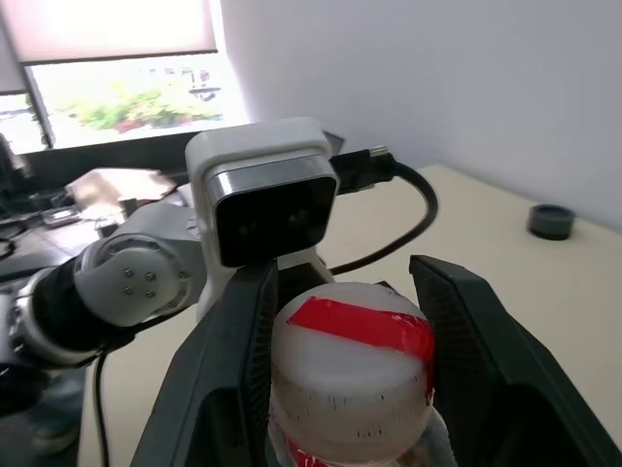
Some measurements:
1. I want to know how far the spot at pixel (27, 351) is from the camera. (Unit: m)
0.235 m.
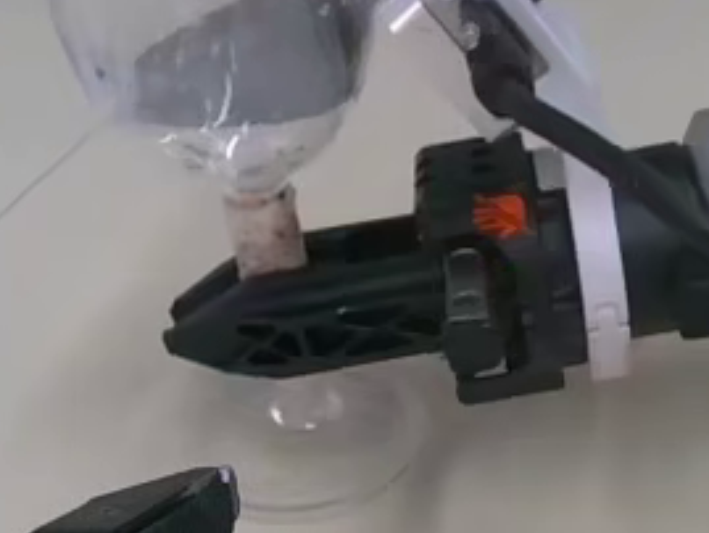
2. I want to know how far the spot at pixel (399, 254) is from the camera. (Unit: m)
0.259 m.
